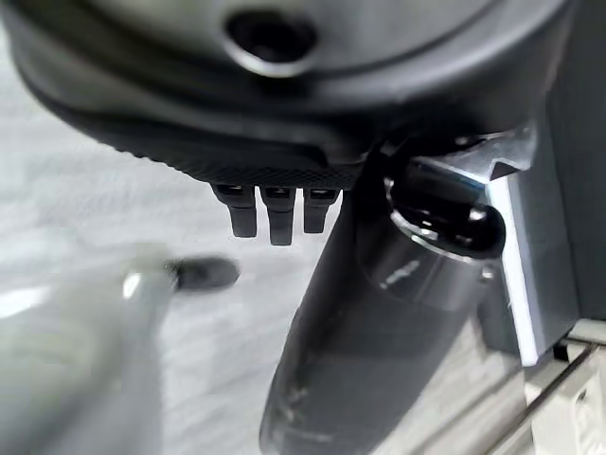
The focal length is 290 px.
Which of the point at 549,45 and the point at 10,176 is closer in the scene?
the point at 549,45

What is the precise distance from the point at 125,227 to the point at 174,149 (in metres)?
0.55

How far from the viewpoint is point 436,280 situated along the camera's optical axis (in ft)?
0.20

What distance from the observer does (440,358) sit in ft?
0.24

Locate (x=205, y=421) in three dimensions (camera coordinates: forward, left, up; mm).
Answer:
(572, 223, -363)

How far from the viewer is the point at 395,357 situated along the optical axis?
70 mm

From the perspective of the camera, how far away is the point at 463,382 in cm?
89.3

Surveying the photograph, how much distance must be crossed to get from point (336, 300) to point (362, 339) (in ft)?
0.04

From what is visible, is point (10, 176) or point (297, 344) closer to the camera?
point (297, 344)

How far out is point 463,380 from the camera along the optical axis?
0.89 metres

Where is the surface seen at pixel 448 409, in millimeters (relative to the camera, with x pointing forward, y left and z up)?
(859, -387, -510)

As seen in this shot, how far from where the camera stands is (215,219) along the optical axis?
1.914ft

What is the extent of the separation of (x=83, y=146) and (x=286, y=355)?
1.982ft

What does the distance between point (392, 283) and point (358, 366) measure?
0.98 inches

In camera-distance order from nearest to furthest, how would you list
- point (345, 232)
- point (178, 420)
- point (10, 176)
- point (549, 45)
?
point (549, 45)
point (345, 232)
point (10, 176)
point (178, 420)

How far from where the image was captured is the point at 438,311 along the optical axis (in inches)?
2.53

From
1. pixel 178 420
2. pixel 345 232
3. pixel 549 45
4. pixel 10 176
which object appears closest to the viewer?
pixel 549 45

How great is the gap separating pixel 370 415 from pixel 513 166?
0.07 metres

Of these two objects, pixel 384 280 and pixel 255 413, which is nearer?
pixel 384 280

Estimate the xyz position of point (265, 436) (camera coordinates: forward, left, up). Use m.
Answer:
(0.096, 0.018, -0.066)

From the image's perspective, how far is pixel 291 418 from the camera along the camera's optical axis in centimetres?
8.5

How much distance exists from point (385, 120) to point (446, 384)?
99.8 centimetres

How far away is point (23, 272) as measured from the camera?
1.498 ft
